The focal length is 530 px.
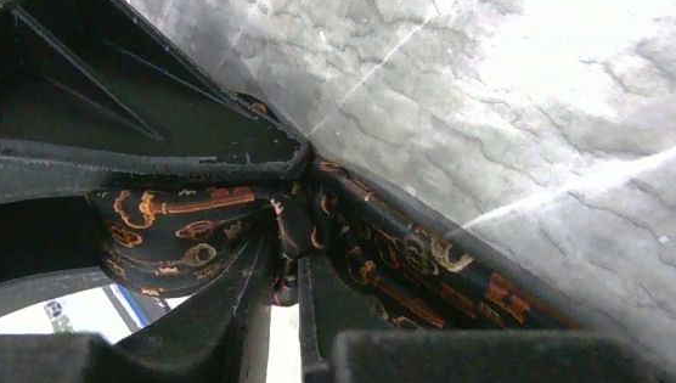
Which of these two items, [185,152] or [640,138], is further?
[185,152]

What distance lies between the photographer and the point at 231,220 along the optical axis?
0.13 metres

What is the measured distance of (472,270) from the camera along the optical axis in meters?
0.11

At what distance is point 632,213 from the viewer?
8.8 centimetres

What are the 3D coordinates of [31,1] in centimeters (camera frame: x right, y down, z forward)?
(-7.7, -4.7, 12.5)

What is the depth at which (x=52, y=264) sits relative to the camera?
0.14 m

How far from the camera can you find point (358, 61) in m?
0.12

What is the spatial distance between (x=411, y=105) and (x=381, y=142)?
0.57 inches

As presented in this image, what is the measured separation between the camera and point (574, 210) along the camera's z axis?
9.5 cm

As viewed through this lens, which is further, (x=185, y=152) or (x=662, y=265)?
(x=185, y=152)

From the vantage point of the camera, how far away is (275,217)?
0.440 feet

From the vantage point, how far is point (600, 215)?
0.302 ft

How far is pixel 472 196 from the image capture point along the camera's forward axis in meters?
0.11

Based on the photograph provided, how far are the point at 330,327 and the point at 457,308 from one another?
0.149 ft

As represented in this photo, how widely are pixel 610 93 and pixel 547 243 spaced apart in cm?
3.2

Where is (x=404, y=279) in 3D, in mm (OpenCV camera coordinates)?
(15, 21, 128)

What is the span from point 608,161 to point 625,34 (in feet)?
0.07

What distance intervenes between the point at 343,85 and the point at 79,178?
0.06 meters

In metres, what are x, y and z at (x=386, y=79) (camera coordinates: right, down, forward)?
(0.010, -0.024, 0.114)

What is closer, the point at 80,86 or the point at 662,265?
the point at 662,265
